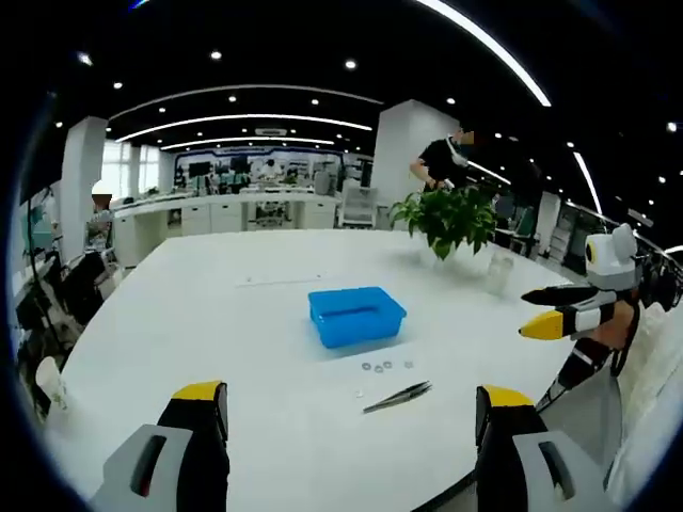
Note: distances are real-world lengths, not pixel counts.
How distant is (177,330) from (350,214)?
2.67m

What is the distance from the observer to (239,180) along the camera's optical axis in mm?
4272

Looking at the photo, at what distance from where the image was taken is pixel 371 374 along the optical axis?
33.6 centimetres

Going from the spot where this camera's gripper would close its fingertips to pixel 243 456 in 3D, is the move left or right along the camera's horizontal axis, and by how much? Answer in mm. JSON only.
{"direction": "left", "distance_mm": 132}

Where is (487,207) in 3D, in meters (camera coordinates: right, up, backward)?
(0.464, 0.241, -0.666)

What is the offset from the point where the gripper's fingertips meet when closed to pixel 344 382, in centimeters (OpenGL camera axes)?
(-1.9, -10.2, -20.0)

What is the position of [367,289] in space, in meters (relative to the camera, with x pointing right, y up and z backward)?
(0.029, -0.029, -0.498)

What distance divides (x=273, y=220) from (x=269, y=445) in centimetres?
444.1

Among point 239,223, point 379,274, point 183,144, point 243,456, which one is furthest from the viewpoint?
point 183,144

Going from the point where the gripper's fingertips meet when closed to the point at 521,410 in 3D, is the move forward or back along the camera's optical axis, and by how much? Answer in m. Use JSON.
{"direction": "back", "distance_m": 0.051}

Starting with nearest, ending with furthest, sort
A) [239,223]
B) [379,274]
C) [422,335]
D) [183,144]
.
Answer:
1. [422,335]
2. [379,274]
3. [239,223]
4. [183,144]

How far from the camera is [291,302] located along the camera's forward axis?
503 millimetres

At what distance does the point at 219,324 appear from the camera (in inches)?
15.19

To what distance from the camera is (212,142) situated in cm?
409.2

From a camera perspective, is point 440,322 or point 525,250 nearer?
point 440,322

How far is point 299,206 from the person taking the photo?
2.81 metres

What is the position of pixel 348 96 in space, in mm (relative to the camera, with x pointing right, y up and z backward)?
(-95, 2881, -2771)

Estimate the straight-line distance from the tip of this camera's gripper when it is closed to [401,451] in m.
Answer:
0.19

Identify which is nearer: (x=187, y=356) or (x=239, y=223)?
(x=187, y=356)

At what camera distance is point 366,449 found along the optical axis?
0.704 ft

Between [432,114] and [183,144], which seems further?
[183,144]

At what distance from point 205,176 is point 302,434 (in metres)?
5.43

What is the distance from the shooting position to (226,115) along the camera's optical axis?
3.02m

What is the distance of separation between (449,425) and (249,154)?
5.85 metres

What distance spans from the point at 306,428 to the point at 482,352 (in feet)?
1.21

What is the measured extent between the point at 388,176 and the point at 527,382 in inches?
132.38

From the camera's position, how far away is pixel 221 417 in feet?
0.23
